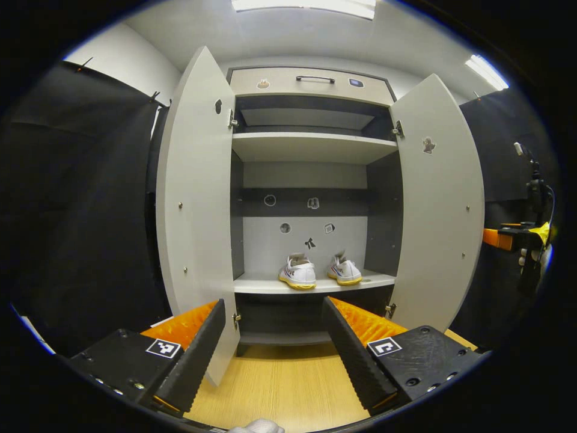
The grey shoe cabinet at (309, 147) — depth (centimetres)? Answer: 53.7 cm
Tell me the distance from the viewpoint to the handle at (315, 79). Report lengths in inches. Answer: 16.7 in
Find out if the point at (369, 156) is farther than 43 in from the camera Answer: No
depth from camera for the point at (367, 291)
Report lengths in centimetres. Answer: 60.8 cm
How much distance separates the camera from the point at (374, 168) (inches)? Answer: 24.7 in
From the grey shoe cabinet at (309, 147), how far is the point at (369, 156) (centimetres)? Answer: 21.5 cm
